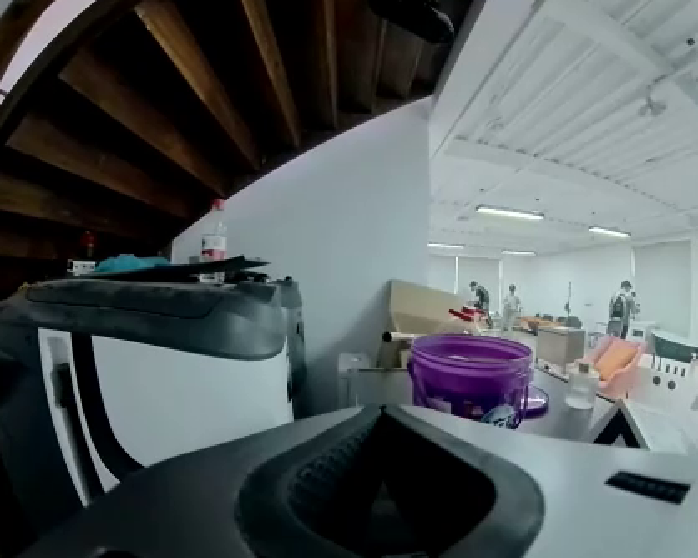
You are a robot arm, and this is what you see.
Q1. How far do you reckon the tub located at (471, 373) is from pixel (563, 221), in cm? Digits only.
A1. 527

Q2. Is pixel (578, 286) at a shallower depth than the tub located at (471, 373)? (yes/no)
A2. No.

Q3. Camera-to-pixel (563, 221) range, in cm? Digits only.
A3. 365

